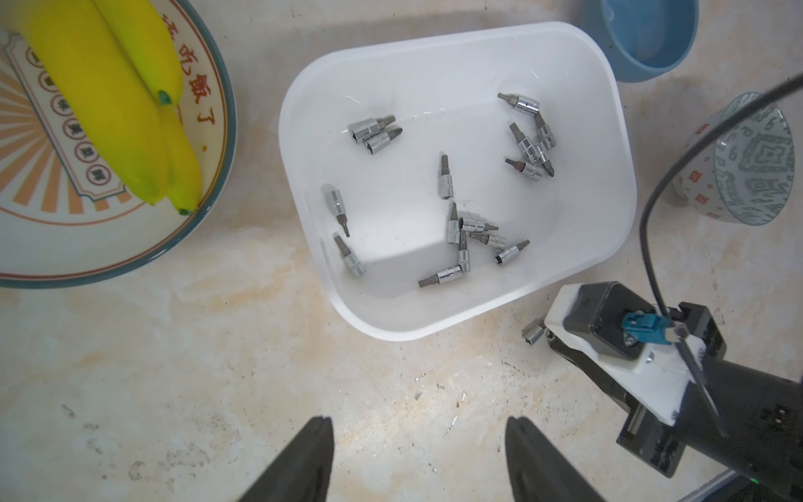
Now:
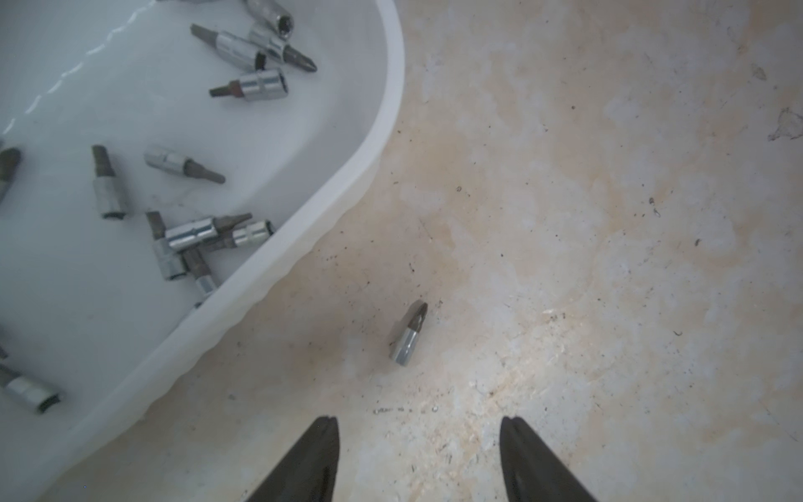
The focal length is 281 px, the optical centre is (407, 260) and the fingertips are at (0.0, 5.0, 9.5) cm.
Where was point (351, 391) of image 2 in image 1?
[496, 345]
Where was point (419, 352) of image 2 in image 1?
[534, 342]
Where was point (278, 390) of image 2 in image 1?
[464, 325]
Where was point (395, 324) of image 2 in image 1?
[532, 321]
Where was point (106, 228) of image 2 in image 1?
[425, 194]
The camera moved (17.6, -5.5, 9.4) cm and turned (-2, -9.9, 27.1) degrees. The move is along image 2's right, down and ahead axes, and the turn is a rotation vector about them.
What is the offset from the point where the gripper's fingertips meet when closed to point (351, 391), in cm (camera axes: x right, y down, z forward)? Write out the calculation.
Same point in image 1: (496, 345)
Lens distortion: small
Corrected for the turn = (496, 345) rotated by (2, 9.9, -27.1) degrees = (580, 276)
Shift in x = 580 − 351 = 229 px
Pixels from centre = 580 − 407 = 173 px
Depth = (focal length × move right − pixels from centre × move ahead) ÷ shift = (281 × 17.6 − 173 × 9.4) ÷ 229 = (4945.6 − 1626.2) ÷ 229 = 3319.4 ÷ 229 = 14.5 cm
Right of the camera ≈ -2.9 cm
Down from the camera ≈ 6.3 cm
From the fingertips = (right, down, depth) − fingertips = (-2.9, 6.3, 14.5) − (0.0, 5.0, 9.5) = (-2.9, 1.3, 5.0) cm
Would closing now pinch that exact spot? no
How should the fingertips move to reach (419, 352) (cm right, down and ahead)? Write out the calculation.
Same point in image 1: (534, 342)
Lens distortion: small
Corrected for the turn = (534, 342) rotated by (2, 9.9, -27.1) degrees = (620, 255)
Shift in x = 620 − 419 = 201 px
Pixels from centre = 620 − 407 = 213 px
Depth = (focal length × move right − pixels from centre × move ahead) ÷ shift = (281 × 17.6 − 213 × 9.4) ÷ 201 = (4945.6 − 2002.2) ÷ 201 = 2943.4 ÷ 201 = 14.6 cm
Right of the camera ≈ 0.6 cm
Down from the camera ≈ 4.5 cm
From the fingertips = (right, down, depth) − fingertips = (0.6, 4.5, 14.6) − (0.0, 5.0, 9.5) = (0.6, -0.5, 5.1) cm
Would closing now pinch that exact spot? no
